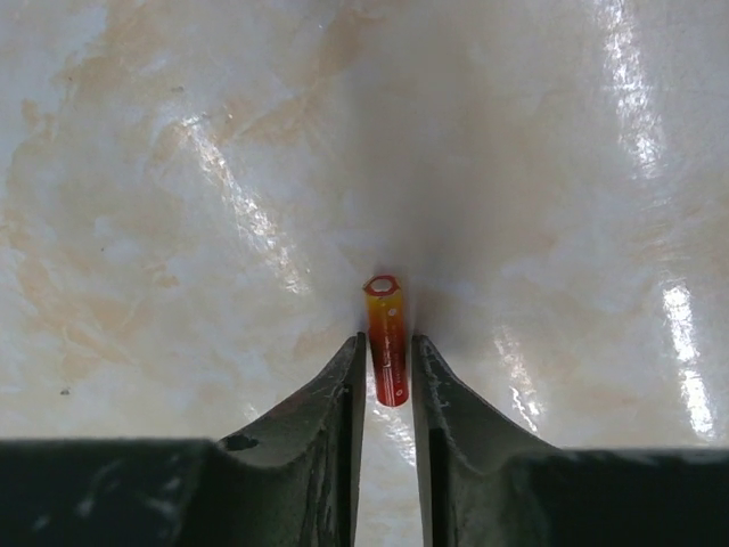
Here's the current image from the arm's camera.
The 3D distance between the point at (414, 357) and the point at (207, 415) comes to 96 mm.
The point at (314, 245) appears at a camera distance of 137 mm.
From the point at (22, 361) to the point at (396, 451) it is 140 mm.
